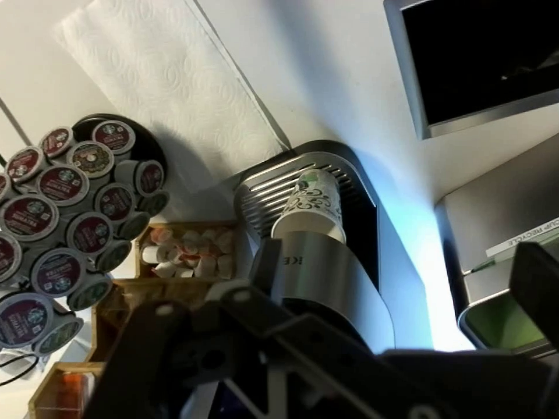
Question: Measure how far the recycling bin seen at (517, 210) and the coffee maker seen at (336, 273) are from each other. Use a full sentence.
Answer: As the crow flies, the recycling bin seen at (517, 210) to the coffee maker seen at (336, 273) is 0.250 metres.

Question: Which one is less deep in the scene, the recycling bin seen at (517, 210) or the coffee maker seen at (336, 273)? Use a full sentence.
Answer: Depth-wise, of the recycling bin seen at (517, 210) and the coffee maker seen at (336, 273), the nearer is the coffee maker.

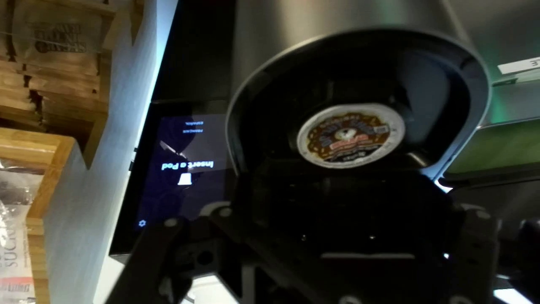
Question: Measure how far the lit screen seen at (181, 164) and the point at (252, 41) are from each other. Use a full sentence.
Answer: As the crow flies, the lit screen seen at (181, 164) to the point at (252, 41) is 0.120 metres.

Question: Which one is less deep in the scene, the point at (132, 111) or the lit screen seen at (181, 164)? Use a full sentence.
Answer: Depth-wise, of the point at (132, 111) and the lit screen seen at (181, 164), the nearer is the lit screen seen at (181, 164).

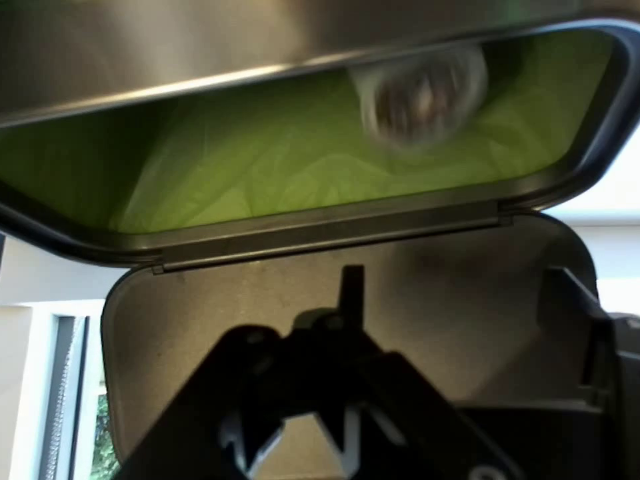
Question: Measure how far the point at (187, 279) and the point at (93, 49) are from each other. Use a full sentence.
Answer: As the crow flies, the point at (187, 279) to the point at (93, 49) is 0.120 metres.

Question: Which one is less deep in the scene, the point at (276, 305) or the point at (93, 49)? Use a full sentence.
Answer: Depth-wise, of the point at (276, 305) and the point at (93, 49), the nearer is the point at (93, 49).

